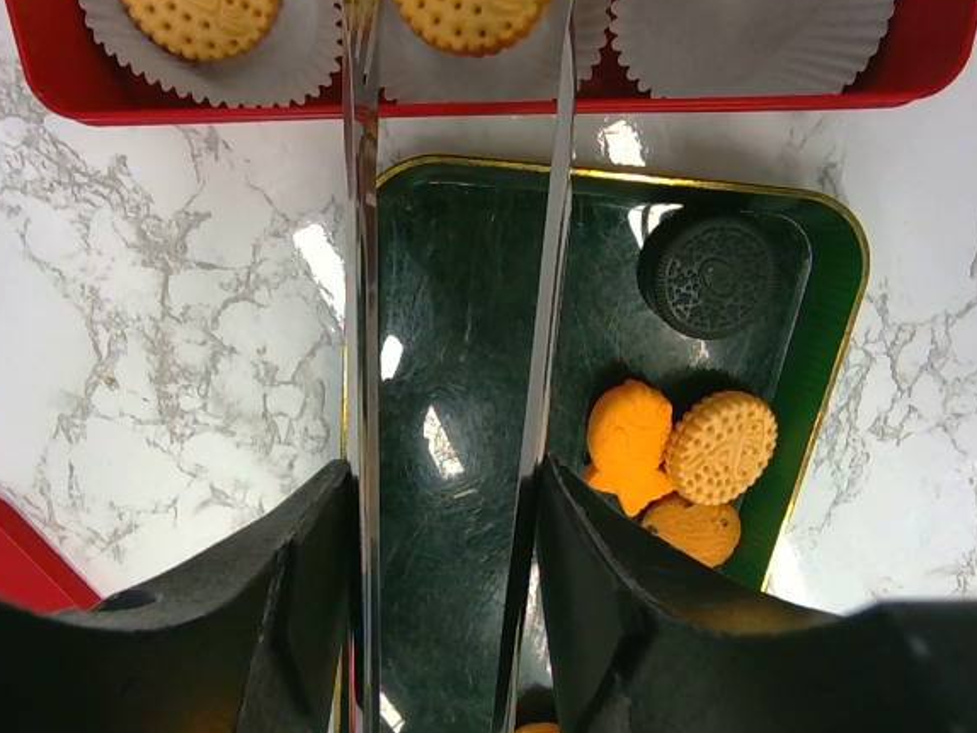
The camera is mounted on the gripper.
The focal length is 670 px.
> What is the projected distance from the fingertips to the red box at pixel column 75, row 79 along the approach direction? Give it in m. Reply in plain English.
Roughly 0.108 m ahead of the tips.
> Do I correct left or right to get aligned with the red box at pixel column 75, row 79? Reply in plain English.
From what I can see, left.
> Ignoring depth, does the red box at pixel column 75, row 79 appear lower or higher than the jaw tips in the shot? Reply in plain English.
In the shot, the red box at pixel column 75, row 79 appears higher than the jaw tips.
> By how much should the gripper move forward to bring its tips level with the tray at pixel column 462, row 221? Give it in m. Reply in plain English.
Roughly 0.122 m ahead of the tips.
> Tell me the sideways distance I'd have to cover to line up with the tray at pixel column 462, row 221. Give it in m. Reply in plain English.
0.006 m right or so.
